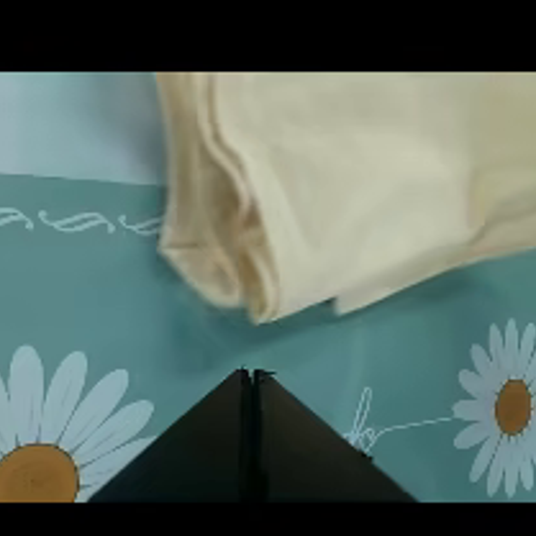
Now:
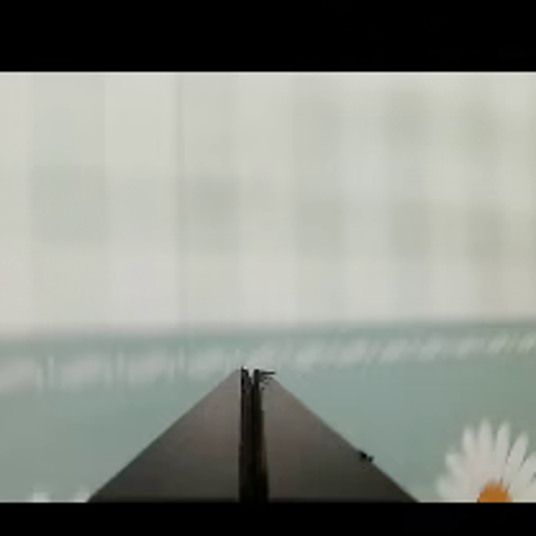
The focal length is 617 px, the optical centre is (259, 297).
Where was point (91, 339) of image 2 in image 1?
[90, 195]
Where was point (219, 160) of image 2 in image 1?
out of view
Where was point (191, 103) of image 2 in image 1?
out of view
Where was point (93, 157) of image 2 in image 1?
out of view
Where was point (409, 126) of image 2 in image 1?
out of view
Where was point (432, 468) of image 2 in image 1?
[450, 370]
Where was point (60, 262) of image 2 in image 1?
[55, 98]
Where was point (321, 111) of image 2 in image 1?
out of view
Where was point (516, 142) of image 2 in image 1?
out of view
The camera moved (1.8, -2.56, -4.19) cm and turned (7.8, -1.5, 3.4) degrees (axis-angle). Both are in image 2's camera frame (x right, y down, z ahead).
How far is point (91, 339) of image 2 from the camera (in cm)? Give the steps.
Same point in image 1: (90, 195)
Lens distortion: small
Without the rotation = (90, 195) rotated by (-7.8, 1.5, -3.4) degrees = (106, 290)
Disparity in y = 290 - 339 = -49 px
Pixels from centre = 290 - 297 = -7 px
Depth = (focal length · move down - pixels from centre · move ahead) / disparity = (617 · (-2.56) - (-7) · (-4.19)) / (-49) = (-1579.52 - 29.33) / (-49) = -1608.85 / (-49) = 32.8 cm
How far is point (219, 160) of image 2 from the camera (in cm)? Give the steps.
Same point in image 1: out of view, so can't triangulate
Estimated depth ≈ 36.5 cm
